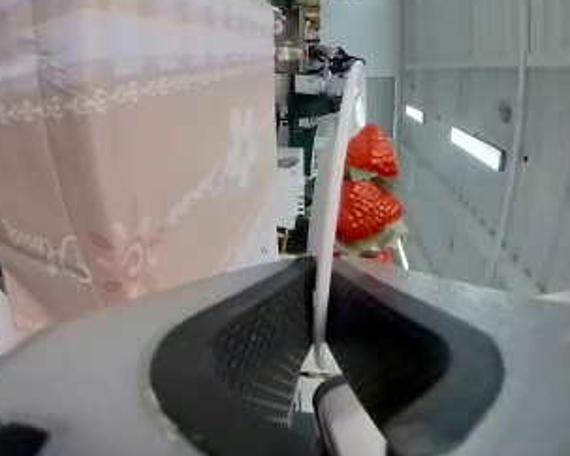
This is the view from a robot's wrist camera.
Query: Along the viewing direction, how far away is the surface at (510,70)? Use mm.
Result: 1925 mm
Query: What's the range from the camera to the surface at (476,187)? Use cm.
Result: 313.5 cm
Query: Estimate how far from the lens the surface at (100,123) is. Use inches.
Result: 8.3 in
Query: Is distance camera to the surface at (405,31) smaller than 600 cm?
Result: yes
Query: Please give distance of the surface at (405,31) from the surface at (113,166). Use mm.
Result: 5332 mm
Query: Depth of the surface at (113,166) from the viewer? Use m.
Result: 0.240 m
